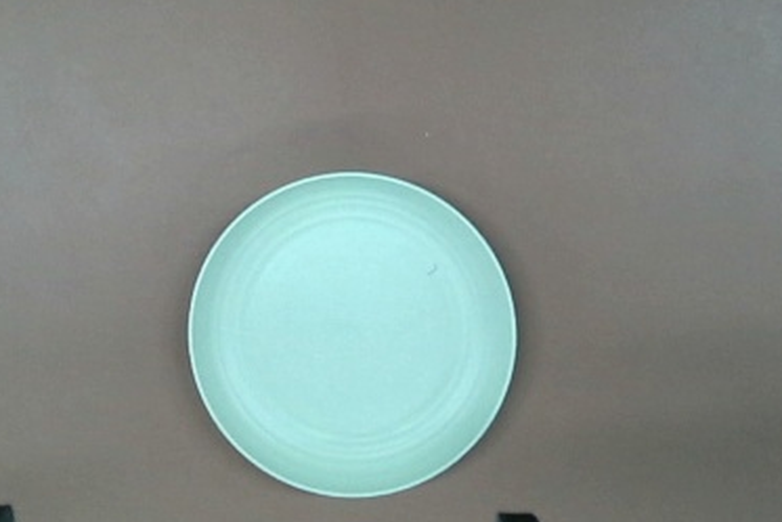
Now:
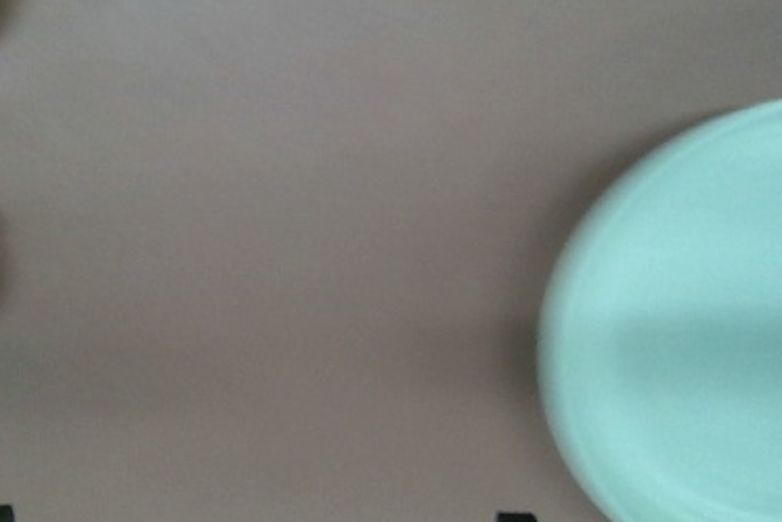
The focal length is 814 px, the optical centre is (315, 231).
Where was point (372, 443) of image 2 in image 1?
[89, 422]
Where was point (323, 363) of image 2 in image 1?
[55, 367]
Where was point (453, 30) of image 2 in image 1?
[127, 143]
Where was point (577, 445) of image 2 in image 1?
[214, 404]
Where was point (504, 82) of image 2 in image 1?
[158, 174]
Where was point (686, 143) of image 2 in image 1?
[258, 206]
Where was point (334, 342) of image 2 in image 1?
[61, 351]
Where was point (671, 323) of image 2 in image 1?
[267, 320]
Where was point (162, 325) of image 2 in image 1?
out of view
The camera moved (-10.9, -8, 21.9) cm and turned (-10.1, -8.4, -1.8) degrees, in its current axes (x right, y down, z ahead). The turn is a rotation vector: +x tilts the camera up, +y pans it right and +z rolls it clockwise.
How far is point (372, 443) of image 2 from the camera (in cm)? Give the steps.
In image 1: (89, 422)
Lens distortion: small
Corrected for the turn = (89, 422) rotated by (10.1, 8.4, 1.8) degrees = (214, 267)
Parallax in y = 267 - 443 = -176 px
Pixels from centre = 267 - 231 = 36 px
Depth = (focal length * move down - pixels from centre * move ahead) / parallax = (814 * (-8) - 36 * 21.9) / (-176) = (-6512 - 788.4) / (-176) = -7300.4 / (-176) = 41.5 cm
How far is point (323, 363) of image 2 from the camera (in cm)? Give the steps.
In image 1: (55, 367)
Lens distortion: small
Corrected for the turn = (55, 367) rotated by (10.1, 8.4, 1.8) degrees = (182, 214)
Parallax in y = 214 - 363 = -149 px
Pixels from centre = 214 - 231 = -17 px
Depth = (focal length * move down - pixels from centre * move ahead) / parallax = (814 * (-8) - (-17) * 21.9) / (-149) = (-6512 - (-372.3)) / (-149) = -6139.7 / (-149) = 41.2 cm
